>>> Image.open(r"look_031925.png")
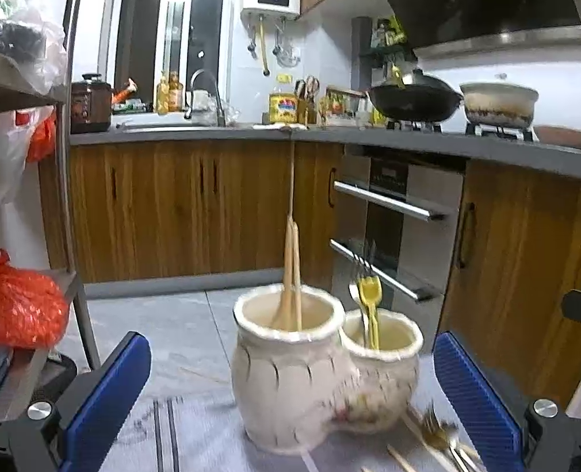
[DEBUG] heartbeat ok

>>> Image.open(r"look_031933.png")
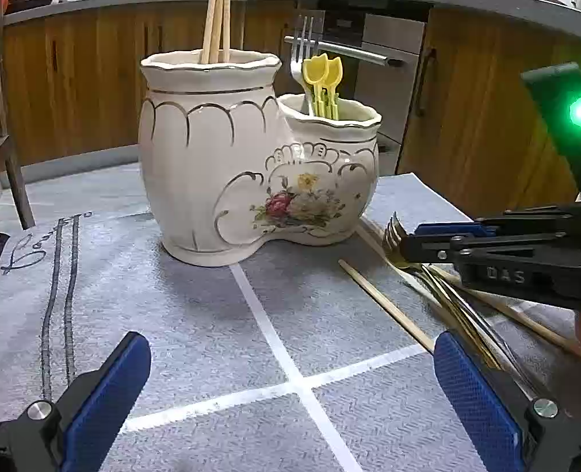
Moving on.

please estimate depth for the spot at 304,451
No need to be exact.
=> 138 millimeters
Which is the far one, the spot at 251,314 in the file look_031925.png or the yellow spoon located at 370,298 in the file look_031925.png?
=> The yellow spoon located at 370,298 in the file look_031925.png
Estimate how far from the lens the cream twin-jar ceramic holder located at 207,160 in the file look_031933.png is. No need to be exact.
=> 185 millimeters
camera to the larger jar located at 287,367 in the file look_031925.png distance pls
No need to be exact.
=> 238 millimeters
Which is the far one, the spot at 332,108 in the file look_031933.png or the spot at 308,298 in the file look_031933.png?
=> The spot at 332,108 in the file look_031933.png
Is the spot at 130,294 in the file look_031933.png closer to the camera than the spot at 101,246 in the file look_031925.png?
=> Yes
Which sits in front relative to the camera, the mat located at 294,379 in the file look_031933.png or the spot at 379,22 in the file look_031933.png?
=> The mat located at 294,379 in the file look_031933.png
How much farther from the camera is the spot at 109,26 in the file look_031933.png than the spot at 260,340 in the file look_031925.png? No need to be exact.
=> 887 millimeters
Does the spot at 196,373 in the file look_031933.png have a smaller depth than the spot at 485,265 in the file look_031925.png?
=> Yes
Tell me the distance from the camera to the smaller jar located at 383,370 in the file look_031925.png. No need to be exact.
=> 272 millimeters
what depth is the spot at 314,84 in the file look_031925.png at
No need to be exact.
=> 1939 millimeters
